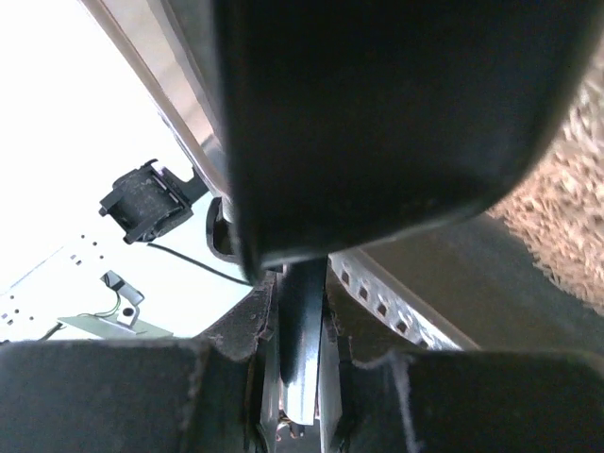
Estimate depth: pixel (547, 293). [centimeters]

17.1cm.

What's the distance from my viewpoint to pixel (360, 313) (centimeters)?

Close to 9.4cm.

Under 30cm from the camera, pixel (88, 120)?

no

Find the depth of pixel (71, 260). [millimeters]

It's 450mm away.

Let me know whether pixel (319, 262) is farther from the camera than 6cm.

yes

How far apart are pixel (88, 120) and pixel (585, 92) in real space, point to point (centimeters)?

Around 78.5cm, point to point.

